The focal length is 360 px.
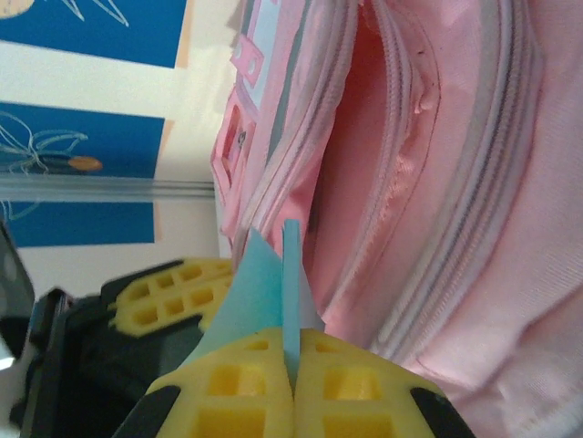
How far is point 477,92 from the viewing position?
103 millimetres

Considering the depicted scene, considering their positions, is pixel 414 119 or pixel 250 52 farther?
pixel 250 52

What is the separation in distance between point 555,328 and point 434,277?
0.034 m

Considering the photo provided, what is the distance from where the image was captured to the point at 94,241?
767 mm

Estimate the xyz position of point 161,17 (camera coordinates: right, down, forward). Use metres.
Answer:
(-0.153, -0.240, 0.423)

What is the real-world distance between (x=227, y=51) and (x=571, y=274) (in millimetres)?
490

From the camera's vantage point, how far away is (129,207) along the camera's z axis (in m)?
0.818

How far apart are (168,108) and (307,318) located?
0.571 metres

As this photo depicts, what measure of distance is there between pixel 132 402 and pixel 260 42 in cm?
23.4

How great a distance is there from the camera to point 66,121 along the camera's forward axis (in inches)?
23.01

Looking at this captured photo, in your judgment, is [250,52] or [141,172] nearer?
[250,52]

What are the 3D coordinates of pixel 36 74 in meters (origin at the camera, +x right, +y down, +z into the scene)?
(-0.342, -0.196, 0.479)

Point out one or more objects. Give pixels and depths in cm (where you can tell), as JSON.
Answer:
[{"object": "gaping pocket", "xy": [364, 146]}, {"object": "booklet", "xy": [265, 283], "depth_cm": 10.6}]

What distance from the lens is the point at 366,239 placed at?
0.434 ft

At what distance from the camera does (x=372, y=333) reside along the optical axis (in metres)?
0.137

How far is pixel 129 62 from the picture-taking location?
0.484 meters

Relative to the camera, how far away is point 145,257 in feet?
2.616

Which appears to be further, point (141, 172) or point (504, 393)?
point (141, 172)
